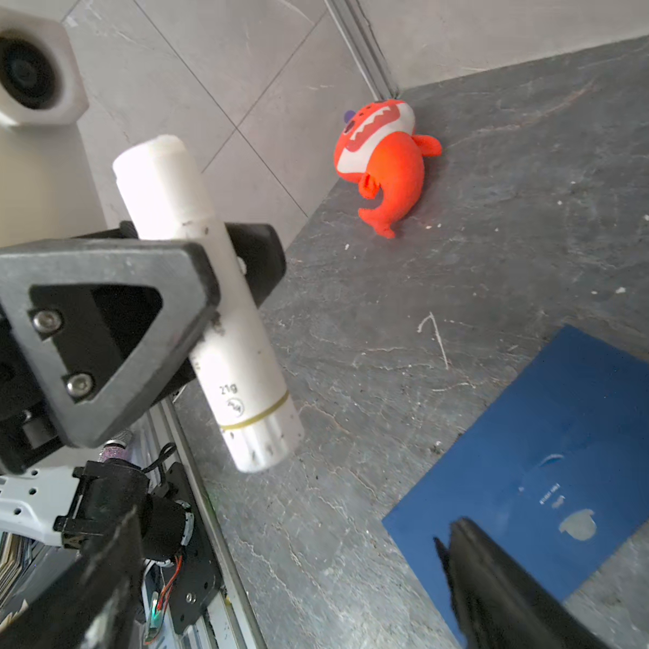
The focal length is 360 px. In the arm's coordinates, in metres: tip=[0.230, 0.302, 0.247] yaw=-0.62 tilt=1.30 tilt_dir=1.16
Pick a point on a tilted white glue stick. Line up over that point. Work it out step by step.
Tilted white glue stick: at (249, 404)
Where the gripper would land: (512, 629)
Gap right in the picture ≈ -0.003 m
Gap up in the picture ≈ 0.030 m
Picture right, in the arm's axes = (cos(yaw), sin(yaw)) = (cos(-0.62), sin(-0.62)) = (0.814, -0.581)
Picture up, in the arm's axes = (-sin(yaw), cos(yaw)) = (0.581, 0.814)
Move = gap right × picture right + gap up × picture up = -0.003 × (0.814, -0.581) + 0.030 × (0.581, 0.814) = (0.015, 0.026) m
Goal = tip + move = (0.230, 0.302) + (0.015, 0.026) = (0.245, 0.328) m
Length of the move = √(0.015² + 0.026²) = 0.030 m
Lined up before moving (within 0.02 m)? 0.030 ≥ 0.02, so no
